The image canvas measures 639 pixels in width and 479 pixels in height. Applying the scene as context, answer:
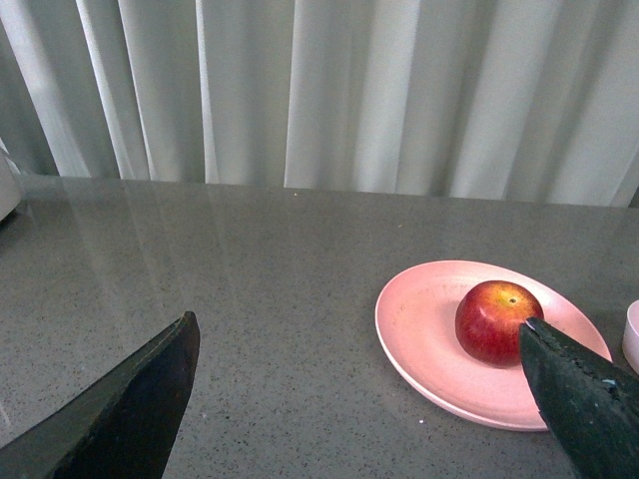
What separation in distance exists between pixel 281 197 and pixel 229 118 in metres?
0.16

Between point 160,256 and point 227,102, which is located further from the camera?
point 227,102

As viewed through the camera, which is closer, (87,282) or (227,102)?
(87,282)

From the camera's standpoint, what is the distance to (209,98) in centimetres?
64.7

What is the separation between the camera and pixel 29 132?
2.509 ft

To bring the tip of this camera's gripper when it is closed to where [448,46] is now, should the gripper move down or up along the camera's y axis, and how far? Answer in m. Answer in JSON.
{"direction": "up", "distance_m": 0.316}

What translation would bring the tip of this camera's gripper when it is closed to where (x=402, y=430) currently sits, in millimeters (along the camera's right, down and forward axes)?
(61, 133, 228)

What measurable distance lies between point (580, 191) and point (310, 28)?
0.53m

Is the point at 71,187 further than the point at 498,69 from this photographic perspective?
Yes

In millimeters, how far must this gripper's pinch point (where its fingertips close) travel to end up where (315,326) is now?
341

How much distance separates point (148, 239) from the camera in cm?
59.4

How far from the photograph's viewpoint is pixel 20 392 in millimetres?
362

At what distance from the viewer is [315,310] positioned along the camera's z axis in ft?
1.50

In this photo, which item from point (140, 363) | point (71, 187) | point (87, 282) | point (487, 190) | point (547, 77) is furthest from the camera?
point (71, 187)

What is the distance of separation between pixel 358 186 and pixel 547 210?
1.079 feet

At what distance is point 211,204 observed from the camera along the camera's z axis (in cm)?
69.9

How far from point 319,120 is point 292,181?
124 mm

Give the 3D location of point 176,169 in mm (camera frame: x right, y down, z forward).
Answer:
(-270, -144, 753)

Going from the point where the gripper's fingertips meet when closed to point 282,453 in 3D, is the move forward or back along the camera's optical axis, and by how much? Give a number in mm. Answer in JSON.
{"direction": "forward", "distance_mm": 211}

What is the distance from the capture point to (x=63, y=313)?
1.484 feet

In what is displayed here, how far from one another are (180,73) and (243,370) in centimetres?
52.5

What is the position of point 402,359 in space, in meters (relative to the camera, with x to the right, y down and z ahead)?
(0.081, 0.111, 0.384)

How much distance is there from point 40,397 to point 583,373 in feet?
1.41

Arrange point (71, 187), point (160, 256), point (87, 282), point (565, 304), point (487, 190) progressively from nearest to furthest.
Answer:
point (565, 304), point (87, 282), point (160, 256), point (487, 190), point (71, 187)

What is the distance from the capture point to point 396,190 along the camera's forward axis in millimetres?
726

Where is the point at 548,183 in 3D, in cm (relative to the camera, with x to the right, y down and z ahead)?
(40.6, -11.0, 70.0)

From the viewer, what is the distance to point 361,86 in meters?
0.64
